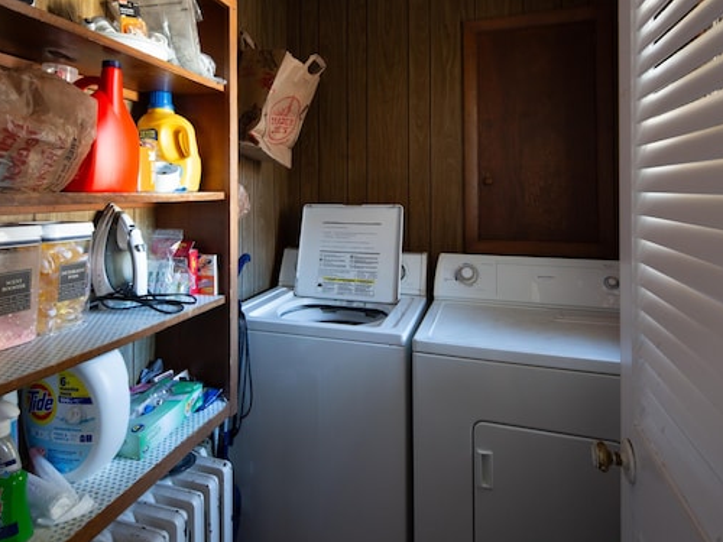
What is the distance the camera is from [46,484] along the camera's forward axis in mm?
1031

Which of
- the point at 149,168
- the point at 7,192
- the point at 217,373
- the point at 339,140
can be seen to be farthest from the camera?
the point at 339,140

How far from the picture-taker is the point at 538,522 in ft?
4.95

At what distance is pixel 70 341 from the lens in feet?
3.30

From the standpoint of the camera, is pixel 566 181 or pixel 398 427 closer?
pixel 398 427

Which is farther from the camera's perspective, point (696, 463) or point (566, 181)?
point (566, 181)

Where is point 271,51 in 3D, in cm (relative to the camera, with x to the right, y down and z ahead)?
(-36, -86, 188)

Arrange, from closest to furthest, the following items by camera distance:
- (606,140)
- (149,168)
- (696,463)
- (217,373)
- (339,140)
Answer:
1. (696,463)
2. (149,168)
3. (217,373)
4. (606,140)
5. (339,140)

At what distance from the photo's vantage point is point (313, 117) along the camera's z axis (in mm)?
2482

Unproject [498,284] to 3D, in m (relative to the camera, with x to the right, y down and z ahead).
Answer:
(0.57, 0.05, 2.09)

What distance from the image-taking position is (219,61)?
1.40m

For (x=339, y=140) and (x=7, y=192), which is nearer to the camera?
(x=7, y=192)

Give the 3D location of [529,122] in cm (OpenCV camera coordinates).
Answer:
(74, -66, 218)

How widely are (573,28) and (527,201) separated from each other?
0.75 metres

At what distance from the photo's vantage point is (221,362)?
151 cm

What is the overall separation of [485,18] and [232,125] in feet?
4.64

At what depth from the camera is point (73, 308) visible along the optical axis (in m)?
1.09

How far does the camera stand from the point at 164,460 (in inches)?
48.4

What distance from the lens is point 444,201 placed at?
2325 mm

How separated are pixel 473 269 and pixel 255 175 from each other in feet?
3.50

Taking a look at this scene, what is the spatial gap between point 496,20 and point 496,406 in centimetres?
168

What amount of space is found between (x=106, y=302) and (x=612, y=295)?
5.85 feet

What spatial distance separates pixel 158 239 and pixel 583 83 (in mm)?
1835
